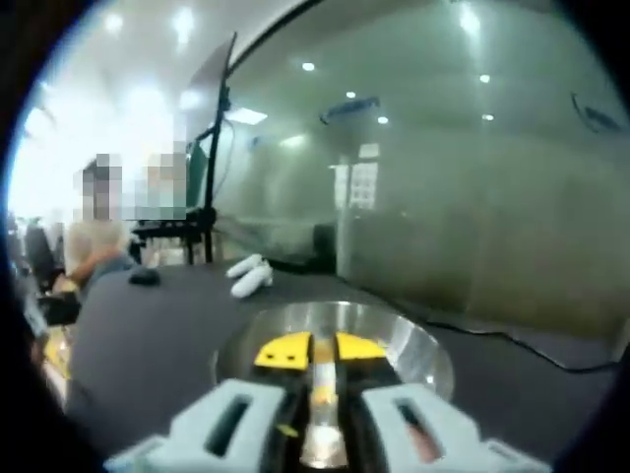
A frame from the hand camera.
Q: distance the spot at (342, 297) and the bowl seen at (406, 345)
Reply in plain English.
A: Measured point to point, the spot at (342, 297) and the bowl seen at (406, 345) are 298 millimetres apart.
Q: The bowl seen at (406, 345) nearer to the lens than the spot at (457, 325)? True or false?
A: True.
Q: What's farther from the viewpoint: the spot at (420, 356) or the spot at (462, 140)? Reply in plain English.
A: Of the spot at (420, 356) and the spot at (462, 140), the more distant from the viewpoint is the spot at (462, 140).
Q: Which one's further back, the spot at (395, 98) or the spot at (463, 222)? Reply in plain English.
A: Of the spot at (395, 98) and the spot at (463, 222), the one farther from the camera is the spot at (395, 98).
Q: Measure the straight-line distance from the spot at (457, 325) to the spot at (383, 409). Reply in plain English.
A: A straight line from the spot at (457, 325) to the spot at (383, 409) would be 395 millimetres long.
